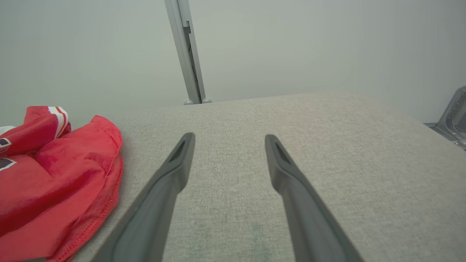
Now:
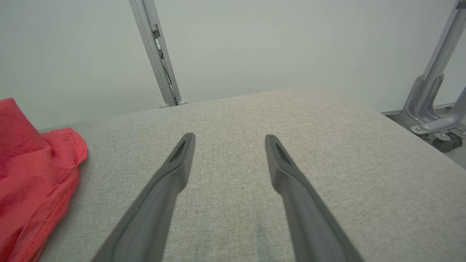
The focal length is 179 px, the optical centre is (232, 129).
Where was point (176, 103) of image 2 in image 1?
[200, 100]
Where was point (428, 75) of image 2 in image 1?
out of view
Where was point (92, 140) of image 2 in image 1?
[125, 132]
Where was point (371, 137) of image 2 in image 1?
[421, 151]
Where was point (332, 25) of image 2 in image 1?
[370, 28]
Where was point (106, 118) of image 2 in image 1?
[137, 111]
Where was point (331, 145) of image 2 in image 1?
[378, 156]
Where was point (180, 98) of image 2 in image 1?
[204, 96]
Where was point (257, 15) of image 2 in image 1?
[291, 15]
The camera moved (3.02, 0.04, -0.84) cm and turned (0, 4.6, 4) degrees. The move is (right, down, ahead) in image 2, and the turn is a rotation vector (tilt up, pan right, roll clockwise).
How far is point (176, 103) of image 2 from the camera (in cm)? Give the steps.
Match in image 1: (200, 100)
Lens distortion: small
Corrected for the turn = (200, 100) rotated by (0, -4.6, -4) degrees = (183, 102)
Disparity in x = 183 - 176 = 7 px, too small to triangulate
Depth by eye: about 68.0 cm
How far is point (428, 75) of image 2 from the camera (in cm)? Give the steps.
Match in image 1: out of view, so can't triangulate
Depth by eye: about 65.8 cm
